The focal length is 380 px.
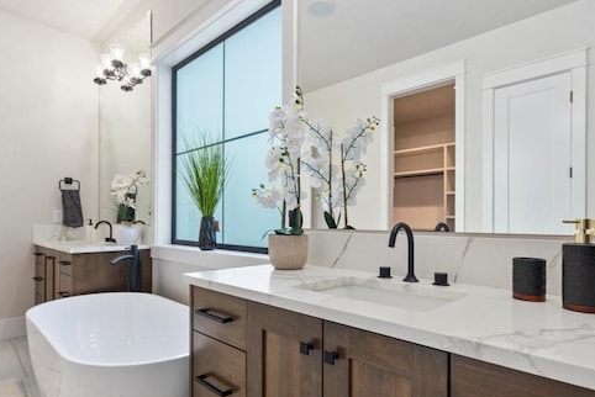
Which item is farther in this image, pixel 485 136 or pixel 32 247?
pixel 32 247

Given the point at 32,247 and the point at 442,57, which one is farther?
the point at 32,247

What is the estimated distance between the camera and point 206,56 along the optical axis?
2.93 metres

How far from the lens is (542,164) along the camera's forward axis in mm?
1087

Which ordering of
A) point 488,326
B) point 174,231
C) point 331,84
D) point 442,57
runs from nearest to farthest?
point 488,326
point 442,57
point 331,84
point 174,231

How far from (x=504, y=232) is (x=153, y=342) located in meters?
2.21

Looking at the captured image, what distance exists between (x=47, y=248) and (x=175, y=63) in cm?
194

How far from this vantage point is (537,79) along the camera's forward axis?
3.67 feet

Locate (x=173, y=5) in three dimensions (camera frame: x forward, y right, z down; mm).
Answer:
(2917, -924, -1431)

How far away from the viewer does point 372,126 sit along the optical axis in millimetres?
1521

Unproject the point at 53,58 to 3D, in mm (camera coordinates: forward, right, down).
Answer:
(3846, -2419, -1379)

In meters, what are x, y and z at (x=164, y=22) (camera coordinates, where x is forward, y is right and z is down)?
(3.03, -1.03, -1.36)

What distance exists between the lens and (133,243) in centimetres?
316

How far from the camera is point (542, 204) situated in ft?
3.54

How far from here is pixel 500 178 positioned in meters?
1.17

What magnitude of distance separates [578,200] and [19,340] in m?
4.25

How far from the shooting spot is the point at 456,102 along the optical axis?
129 cm

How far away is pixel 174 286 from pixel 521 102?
245 cm

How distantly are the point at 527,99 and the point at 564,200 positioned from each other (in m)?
0.32

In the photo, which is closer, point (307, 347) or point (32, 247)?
point (307, 347)

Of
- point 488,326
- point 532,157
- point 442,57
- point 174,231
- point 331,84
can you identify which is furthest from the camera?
point 174,231

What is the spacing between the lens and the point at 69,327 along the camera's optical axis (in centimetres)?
239

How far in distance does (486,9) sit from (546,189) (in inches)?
24.8
